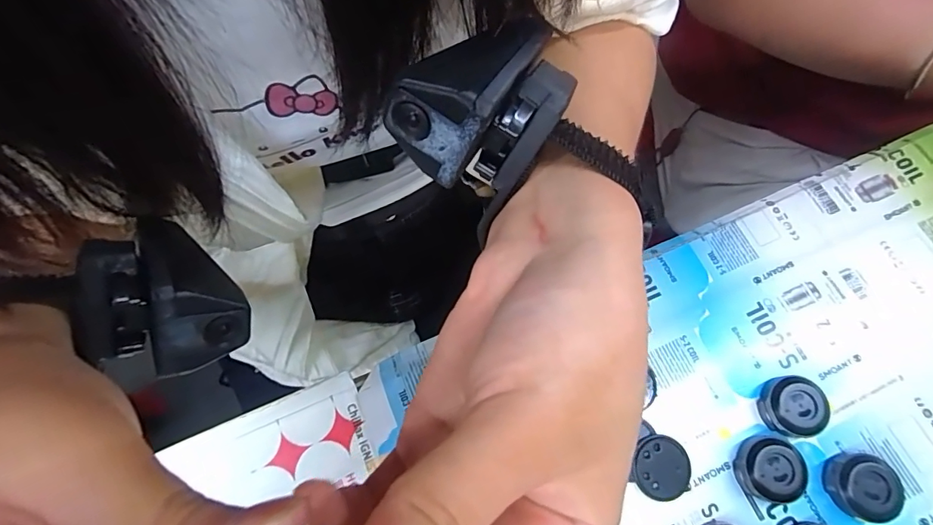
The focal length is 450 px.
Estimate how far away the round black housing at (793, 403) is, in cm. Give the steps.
Edge pixels: (757, 406), (829, 406)
Real span ≈ 3.7 cm
Apparent span = 829 - 757 = 72 px
Depth = focal length * real span / apparent span = 450 * 3.7 / 72 = 23.1 cm
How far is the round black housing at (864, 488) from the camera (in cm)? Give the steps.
Edge pixels: (824, 488), (904, 488)
Real span ≈ 3.8 cm
Apparent span = 904 - 824 = 80 px
Depth = focal length * real span / apparent span = 450 * 3.8 / 80 = 21.4 cm
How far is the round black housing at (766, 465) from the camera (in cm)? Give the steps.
Edge pixels: (733, 469), (807, 469)
Real span ≈ 3.6 cm
Apparent span = 807 - 733 = 74 px
Depth = focal length * real span / apparent span = 450 * 3.6 / 74 = 21.9 cm
